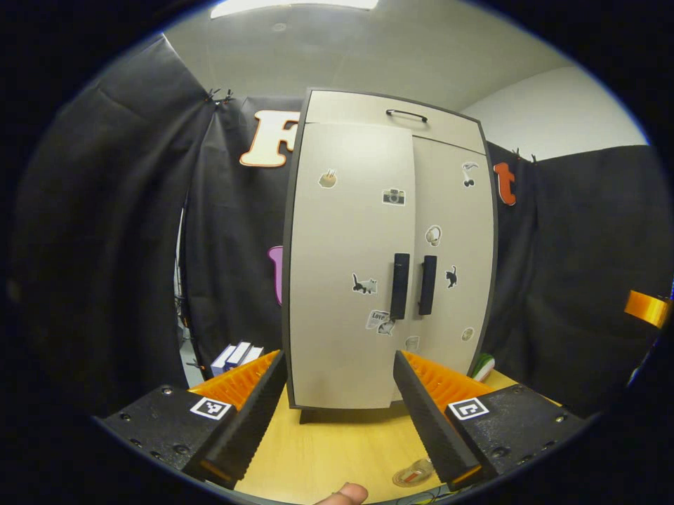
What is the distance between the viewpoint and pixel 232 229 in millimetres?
737

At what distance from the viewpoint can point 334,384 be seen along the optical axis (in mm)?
448

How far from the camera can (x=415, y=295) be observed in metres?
0.457

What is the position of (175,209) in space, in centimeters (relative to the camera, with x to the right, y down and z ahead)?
(-55.6, -17.1, 61.7)

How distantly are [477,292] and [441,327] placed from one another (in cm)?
13.3

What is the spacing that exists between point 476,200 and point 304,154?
427 millimetres

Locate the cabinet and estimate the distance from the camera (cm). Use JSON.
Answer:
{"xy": [388, 259], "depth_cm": 45.1}

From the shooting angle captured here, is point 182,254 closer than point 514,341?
Yes

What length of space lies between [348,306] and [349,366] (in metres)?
0.168

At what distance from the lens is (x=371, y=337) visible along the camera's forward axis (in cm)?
45.2

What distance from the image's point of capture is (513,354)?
0.859 metres

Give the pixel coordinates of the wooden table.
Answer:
(335, 449)

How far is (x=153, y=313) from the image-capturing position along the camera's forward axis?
53.6cm

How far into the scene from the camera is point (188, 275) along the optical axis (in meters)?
0.679

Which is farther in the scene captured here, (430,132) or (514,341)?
(514,341)

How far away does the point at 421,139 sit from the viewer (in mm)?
455

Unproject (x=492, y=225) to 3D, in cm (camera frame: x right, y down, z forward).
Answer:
(39.9, -8.1, 47.3)

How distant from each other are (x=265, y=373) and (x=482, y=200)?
595 millimetres

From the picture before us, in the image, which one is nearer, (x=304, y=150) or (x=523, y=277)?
(x=304, y=150)
